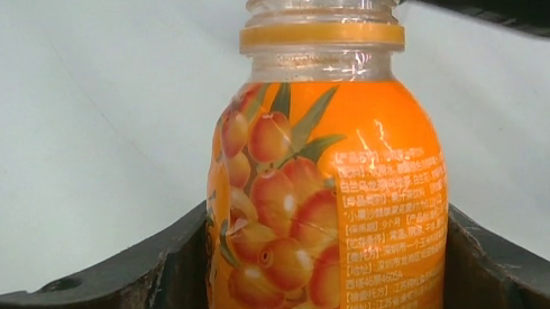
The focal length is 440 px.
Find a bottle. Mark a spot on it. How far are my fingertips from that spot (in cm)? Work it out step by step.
Where the fingertips would meet: at (327, 201), depth: about 14.9 cm
Bottle: at (327, 184), depth: about 9.0 cm
Ahead = object depth - fingertip depth = 9.0 - 14.9 = -5.9 cm
Right of the fingertips: about 0.1 cm
Down from the fingertips: about -1.0 cm
Total distance = sqrt(ahead^2 + right^2 + down^2) = sqrt((-5.9)^2 + 0.1^2 + (-1.0)^2) = 6.0 cm
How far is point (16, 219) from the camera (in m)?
0.414
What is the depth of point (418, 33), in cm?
65.5
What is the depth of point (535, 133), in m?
0.589
